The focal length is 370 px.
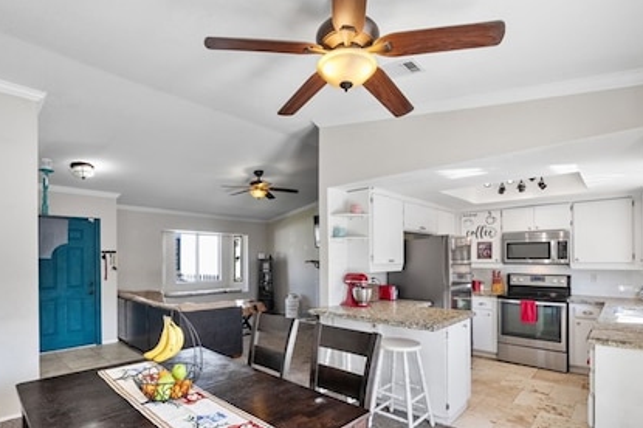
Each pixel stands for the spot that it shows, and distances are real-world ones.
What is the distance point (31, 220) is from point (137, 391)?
225cm

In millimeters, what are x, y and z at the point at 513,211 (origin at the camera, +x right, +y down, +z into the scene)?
(2572, 8, 5244)

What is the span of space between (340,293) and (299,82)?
2.00 meters

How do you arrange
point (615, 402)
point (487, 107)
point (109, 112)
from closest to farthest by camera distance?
point (615, 402), point (487, 107), point (109, 112)

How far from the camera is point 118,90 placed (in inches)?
130

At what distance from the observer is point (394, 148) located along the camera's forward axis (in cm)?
349

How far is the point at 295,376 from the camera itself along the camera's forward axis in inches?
161

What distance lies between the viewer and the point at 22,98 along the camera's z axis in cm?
309

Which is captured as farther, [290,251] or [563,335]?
[290,251]

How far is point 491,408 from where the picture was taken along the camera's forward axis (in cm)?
321

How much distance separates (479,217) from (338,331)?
4256mm

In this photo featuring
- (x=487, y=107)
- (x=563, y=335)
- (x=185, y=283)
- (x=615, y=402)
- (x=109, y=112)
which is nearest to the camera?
(x=615, y=402)

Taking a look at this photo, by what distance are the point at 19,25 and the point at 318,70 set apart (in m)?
1.88

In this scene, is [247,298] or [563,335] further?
[247,298]

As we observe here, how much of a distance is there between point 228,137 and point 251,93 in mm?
1336

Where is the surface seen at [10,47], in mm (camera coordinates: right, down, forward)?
(-2144, -1125, 2587)

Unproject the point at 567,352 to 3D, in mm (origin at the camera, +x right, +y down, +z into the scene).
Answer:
(2787, 1604, 4274)

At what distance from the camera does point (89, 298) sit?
5674 mm

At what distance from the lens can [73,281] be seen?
18.2 feet

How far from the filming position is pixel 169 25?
2287 mm

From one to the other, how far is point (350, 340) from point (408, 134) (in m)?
2.14

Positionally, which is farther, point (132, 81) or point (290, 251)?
point (290, 251)

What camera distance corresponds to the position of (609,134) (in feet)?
8.40
